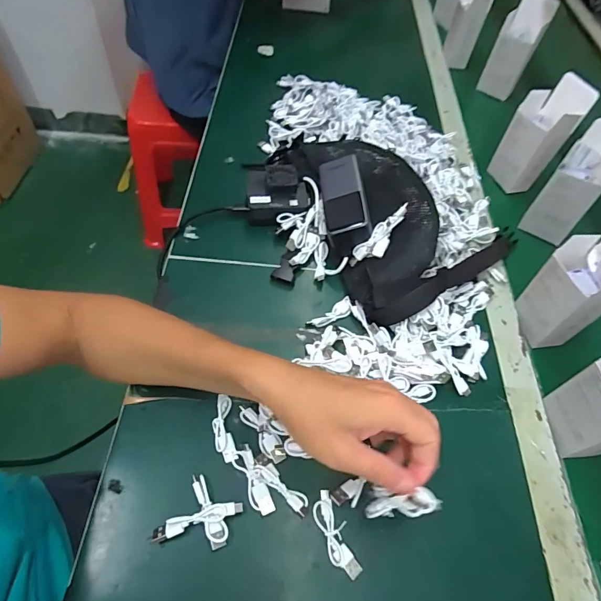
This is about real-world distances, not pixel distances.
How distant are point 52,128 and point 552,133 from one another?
167.7 cm

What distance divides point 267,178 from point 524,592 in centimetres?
52.0

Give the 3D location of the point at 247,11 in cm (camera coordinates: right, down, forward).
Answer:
(-10.8, -58.4, 84.9)

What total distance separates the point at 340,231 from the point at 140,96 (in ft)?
2.803

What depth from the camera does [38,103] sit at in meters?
1.490

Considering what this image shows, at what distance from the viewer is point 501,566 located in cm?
34.0

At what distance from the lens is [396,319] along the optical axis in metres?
0.445

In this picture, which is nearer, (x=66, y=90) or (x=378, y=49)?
(x=378, y=49)

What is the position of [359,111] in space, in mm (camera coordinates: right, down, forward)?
(99, -312, 684)

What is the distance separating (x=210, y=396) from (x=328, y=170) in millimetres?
322

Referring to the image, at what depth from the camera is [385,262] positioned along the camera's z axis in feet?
1.548

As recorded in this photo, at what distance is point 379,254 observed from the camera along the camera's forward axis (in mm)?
488

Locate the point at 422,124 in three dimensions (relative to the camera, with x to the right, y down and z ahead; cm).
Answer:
(20.2, -28.9, 67.6)

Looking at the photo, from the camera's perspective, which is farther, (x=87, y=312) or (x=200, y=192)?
(x=200, y=192)

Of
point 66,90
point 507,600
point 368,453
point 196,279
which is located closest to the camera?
point 368,453

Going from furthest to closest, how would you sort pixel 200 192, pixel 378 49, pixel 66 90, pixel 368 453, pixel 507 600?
pixel 66 90 > pixel 378 49 > pixel 200 192 > pixel 507 600 > pixel 368 453

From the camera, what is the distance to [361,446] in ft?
0.963

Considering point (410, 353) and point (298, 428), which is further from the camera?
point (410, 353)

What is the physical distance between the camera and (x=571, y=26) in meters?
1.088

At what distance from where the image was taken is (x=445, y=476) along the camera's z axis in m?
0.388

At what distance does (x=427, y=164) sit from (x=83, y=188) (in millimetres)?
1309

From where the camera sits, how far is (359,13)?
0.989 meters

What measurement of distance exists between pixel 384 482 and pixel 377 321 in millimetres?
191
